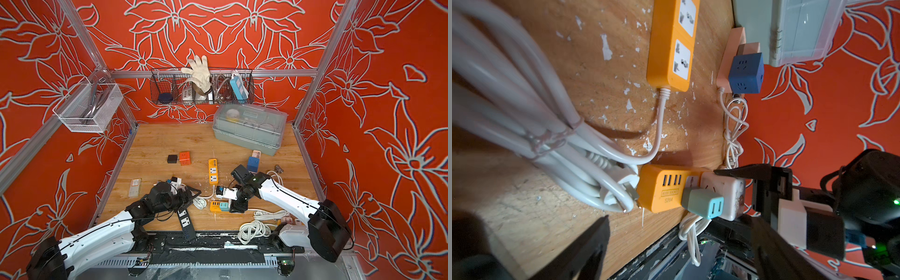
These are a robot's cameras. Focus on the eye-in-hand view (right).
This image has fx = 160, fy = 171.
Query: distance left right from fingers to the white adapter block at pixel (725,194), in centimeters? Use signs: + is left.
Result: -6.6
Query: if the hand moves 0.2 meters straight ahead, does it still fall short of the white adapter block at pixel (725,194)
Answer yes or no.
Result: no
